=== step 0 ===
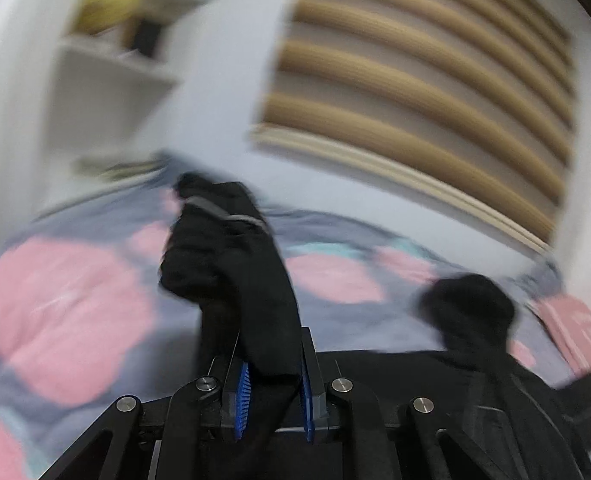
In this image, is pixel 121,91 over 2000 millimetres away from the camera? No
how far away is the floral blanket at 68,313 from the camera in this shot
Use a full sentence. In this image, the depth of the floral blanket at 68,313 is roughly 234 millimetres.
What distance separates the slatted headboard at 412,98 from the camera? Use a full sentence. The camera sees the slatted headboard at 412,98 at a depth of 731 millimetres.
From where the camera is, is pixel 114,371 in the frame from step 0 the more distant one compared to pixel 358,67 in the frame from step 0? No
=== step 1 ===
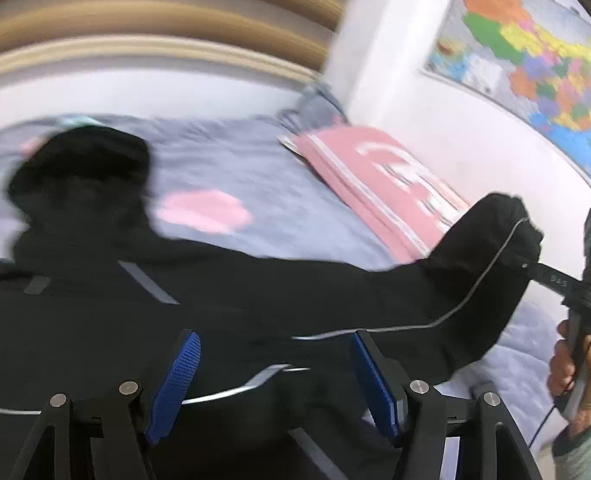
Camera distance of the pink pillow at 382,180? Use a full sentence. The pink pillow at 382,180 has a depth from the camera of 609 millimetres.
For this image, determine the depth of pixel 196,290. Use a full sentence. Relative to the camera, pixel 196,290 sits at a depth of 281 millimetres.
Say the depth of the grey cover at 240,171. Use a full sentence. The distance between the camera and the grey cover at 240,171 comes out to 590 millimetres.
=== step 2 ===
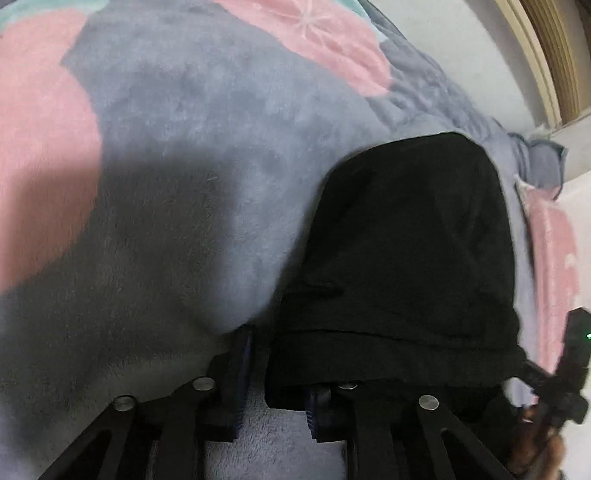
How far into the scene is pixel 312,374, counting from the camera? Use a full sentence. The camera sees pixel 312,374 at a depth of 81 millimetres.
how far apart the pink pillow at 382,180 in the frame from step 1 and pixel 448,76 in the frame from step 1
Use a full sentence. Measured point to point, the pink pillow at 382,180 in the frame from step 1 and pixel 448,76 in the frame from step 1 are 530 millimetres apart.
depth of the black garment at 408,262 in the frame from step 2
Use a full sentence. The black garment at 408,262 in the frame from step 2 is at a depth of 103 millimetres.
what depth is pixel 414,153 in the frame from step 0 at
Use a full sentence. Measured from the camera, pixel 414,153 in the frame from step 0 is 795 millimetres away.
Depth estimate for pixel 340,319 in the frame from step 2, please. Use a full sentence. The range from the camera to pixel 340,319 in the frame from step 2 is 94 millimetres.
